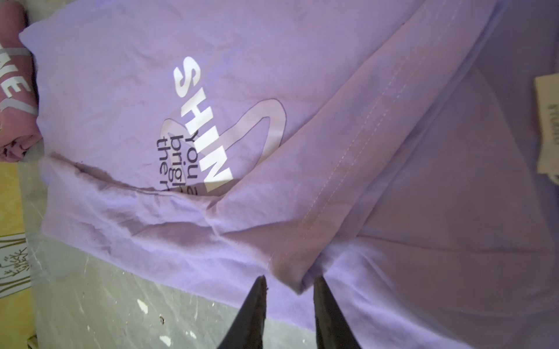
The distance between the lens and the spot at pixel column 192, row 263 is 0.180m.
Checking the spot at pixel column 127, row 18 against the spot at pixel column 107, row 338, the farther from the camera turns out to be the spot at pixel column 107, row 338.
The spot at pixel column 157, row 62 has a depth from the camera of 0.205m.
